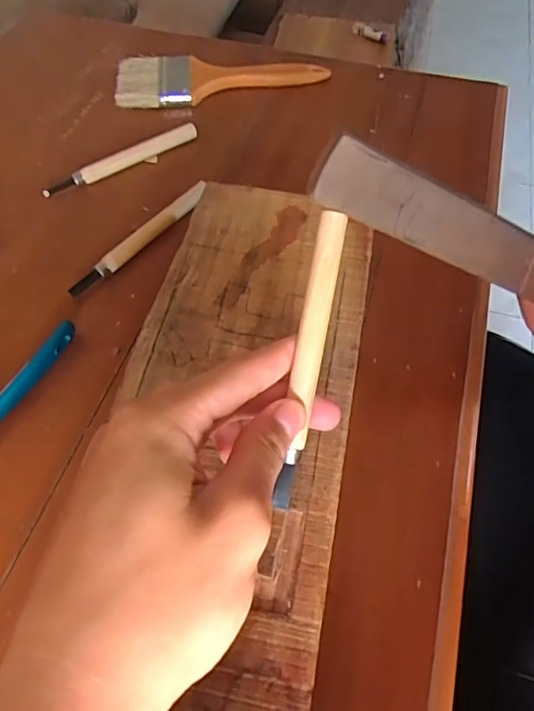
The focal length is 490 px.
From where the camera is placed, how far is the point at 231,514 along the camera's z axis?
5.68 inches

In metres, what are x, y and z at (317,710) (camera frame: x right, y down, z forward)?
(0.021, 0.150, 0.206)

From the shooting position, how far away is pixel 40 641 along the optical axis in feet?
0.40

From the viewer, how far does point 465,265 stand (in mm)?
218

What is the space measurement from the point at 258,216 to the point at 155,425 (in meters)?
0.19

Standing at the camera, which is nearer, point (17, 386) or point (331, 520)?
point (331, 520)

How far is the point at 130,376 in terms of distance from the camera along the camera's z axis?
244mm

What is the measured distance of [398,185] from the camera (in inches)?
7.66

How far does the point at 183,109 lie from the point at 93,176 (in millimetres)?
117

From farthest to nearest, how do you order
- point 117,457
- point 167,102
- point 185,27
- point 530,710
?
1. point 185,27
2. point 167,102
3. point 530,710
4. point 117,457

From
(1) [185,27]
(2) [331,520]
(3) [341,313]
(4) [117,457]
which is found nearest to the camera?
(4) [117,457]

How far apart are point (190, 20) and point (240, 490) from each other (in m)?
1.34

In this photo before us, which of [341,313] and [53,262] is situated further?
[53,262]

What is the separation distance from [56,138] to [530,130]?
5.254ft

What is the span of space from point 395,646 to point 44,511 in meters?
0.18

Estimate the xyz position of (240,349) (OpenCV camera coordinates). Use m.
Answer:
(-0.014, -0.003, 0.254)

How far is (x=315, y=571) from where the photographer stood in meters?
0.20

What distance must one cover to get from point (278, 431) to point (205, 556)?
6.2cm

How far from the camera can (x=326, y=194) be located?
7.59 inches

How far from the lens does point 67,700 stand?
114 mm

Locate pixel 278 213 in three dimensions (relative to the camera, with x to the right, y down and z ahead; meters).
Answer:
(0.007, -0.089, 0.307)

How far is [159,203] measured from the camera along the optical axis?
0.37 meters

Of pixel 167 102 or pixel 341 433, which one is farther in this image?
pixel 167 102
